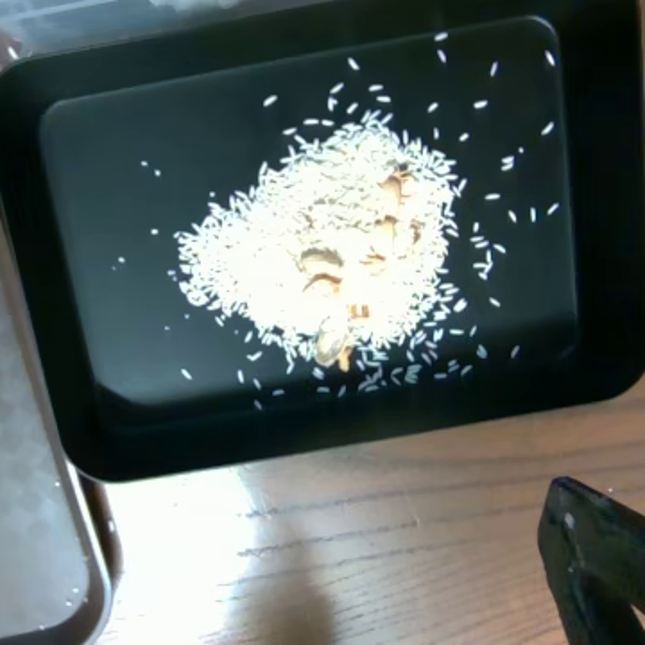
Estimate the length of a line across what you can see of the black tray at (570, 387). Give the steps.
Actual size ≈ 28.1 cm
Edges: (20, 278), (644, 171)
Size in the image = √((644 − 20)² + (278 − 171)²) = 633 px
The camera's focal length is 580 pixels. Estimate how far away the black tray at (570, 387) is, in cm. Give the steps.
Distance = focal length × actual size / size in the image = 580 × 28.1 / 633 = 25.7 cm
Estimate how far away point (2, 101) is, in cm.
24.6
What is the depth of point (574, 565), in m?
0.082
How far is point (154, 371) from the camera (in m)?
0.299
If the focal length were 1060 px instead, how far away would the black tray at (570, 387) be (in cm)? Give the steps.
Distance = focal length × actual size / size in the image = 1060 × 28.1 / 633 = 47.1 cm
